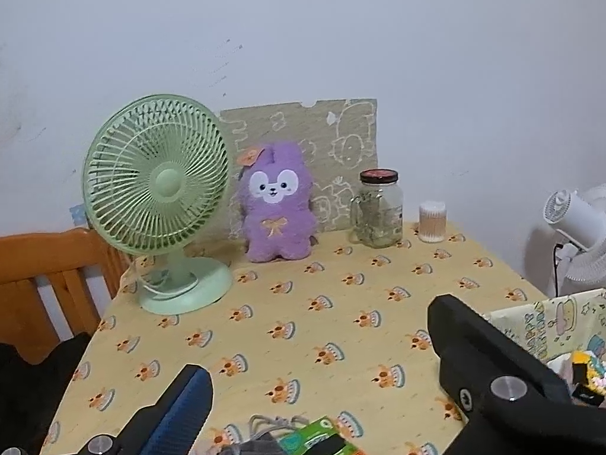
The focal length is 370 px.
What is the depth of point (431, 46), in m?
0.657
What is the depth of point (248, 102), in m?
0.632
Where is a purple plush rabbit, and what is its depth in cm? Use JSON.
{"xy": [276, 184], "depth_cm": 63.8}
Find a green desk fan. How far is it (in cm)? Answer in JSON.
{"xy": [157, 161], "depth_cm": 39.2}
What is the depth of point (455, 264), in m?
0.628
